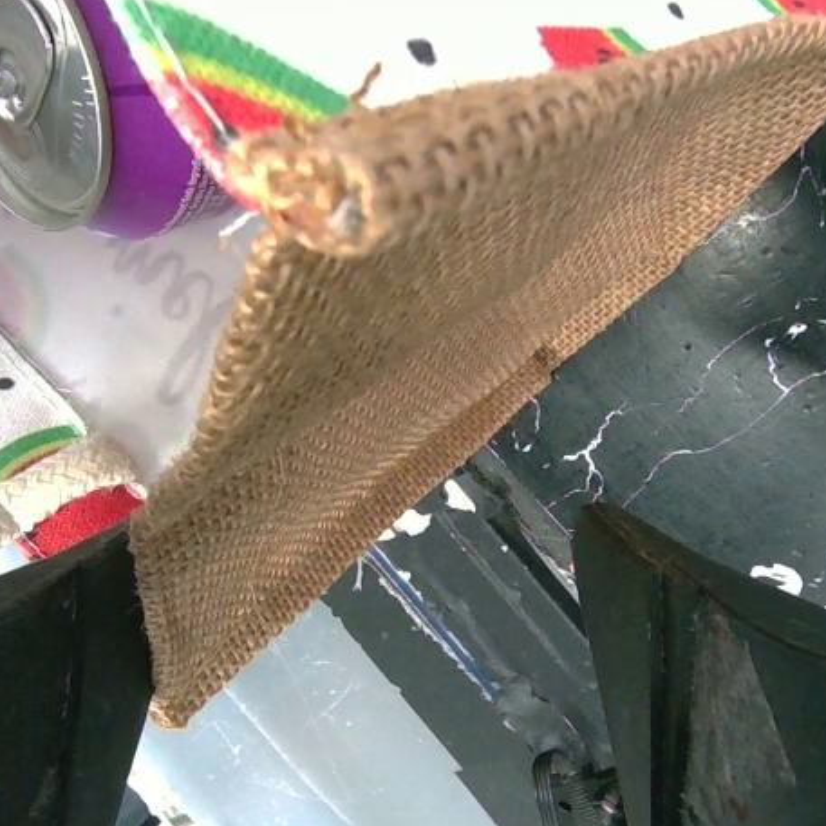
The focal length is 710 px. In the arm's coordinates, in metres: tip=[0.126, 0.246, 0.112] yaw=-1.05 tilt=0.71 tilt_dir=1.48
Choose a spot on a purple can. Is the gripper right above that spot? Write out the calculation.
Purple can: pixel (40, 102)
Where the gripper would land: (381, 513)
Offset right in the image ≈ -0.060 m
Offset up in the image ≈ 0.077 m
Image right, in the arm's axes = (cos(yaw), sin(yaw)) = (cos(-1.05), sin(-1.05)) = (0.498, -0.867)
Image up, in the arm's axes = (-sin(yaw), cos(yaw)) = (0.867, 0.498)
Move = offset right × image right + offset up × image up = -0.060 × (0.498, -0.867) + 0.077 × (0.867, 0.498) = (0.037, 0.090) m
Goal = tip + move = (0.126, 0.246) + (0.037, 0.090) = (0.163, 0.336) m
Distance to move = √(0.037² + 0.090²) = 0.097 m
Lined up (within 0.02 m)? 0.097 ≥ 0.02, so no
